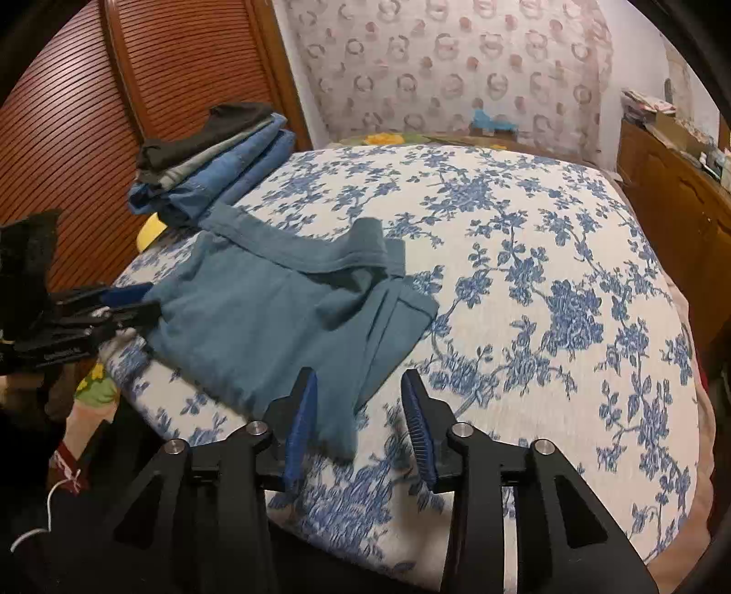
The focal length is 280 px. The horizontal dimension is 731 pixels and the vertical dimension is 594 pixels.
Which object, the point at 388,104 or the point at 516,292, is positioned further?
the point at 388,104

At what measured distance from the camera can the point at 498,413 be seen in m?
0.125

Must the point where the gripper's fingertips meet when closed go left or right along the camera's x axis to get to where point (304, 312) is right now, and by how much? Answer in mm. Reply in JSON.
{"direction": "left", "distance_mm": 35}

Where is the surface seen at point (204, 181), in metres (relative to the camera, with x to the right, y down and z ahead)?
(-0.212, -0.167, 0.319)

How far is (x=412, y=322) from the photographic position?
0.167 meters

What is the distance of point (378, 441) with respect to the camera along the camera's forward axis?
0.428 feet

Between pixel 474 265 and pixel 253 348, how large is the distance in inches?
6.49

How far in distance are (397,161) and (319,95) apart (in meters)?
2.118

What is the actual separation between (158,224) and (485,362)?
2.496 ft

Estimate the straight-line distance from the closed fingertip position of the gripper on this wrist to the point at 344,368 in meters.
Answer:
0.022

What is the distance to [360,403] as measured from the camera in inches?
5.66

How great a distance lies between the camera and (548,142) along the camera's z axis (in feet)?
4.586

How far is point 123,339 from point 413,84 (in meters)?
2.150

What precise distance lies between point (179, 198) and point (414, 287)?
327mm

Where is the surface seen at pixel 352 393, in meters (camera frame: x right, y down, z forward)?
(-0.003, 0.047, 0.139)

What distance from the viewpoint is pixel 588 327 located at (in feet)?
0.459

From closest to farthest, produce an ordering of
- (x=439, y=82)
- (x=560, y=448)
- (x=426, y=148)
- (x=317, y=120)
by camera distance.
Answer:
(x=560, y=448) → (x=426, y=148) → (x=439, y=82) → (x=317, y=120)

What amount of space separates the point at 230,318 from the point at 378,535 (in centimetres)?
16.0

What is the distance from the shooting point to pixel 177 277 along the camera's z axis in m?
0.199

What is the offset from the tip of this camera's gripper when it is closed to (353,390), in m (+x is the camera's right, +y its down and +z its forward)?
(-0.004, 0.009, 0.011)

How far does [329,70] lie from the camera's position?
63.81 inches

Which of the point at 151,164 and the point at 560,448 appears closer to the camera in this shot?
the point at 560,448

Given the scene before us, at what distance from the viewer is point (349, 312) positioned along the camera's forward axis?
0.560 ft

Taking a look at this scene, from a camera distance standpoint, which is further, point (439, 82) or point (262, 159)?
point (439, 82)

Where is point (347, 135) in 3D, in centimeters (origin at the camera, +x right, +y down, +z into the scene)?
(-8.9, -138.6, 205.2)

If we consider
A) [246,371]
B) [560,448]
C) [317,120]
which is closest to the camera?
[560,448]

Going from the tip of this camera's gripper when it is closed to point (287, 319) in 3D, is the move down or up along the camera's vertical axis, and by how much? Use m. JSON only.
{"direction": "up", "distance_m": 0.026}
